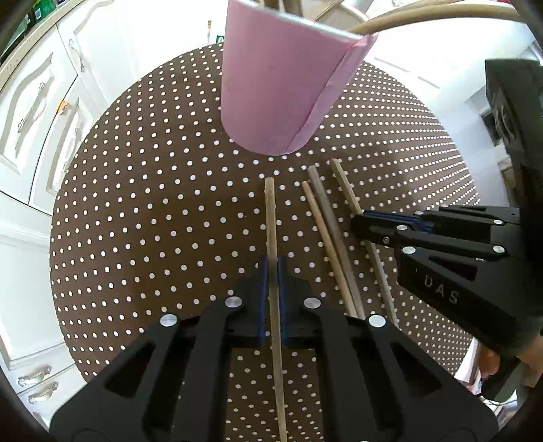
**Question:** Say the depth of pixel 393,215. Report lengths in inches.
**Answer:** 5.0

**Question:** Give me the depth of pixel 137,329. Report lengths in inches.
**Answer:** 4.0

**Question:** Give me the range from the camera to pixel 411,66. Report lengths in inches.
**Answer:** 24.0

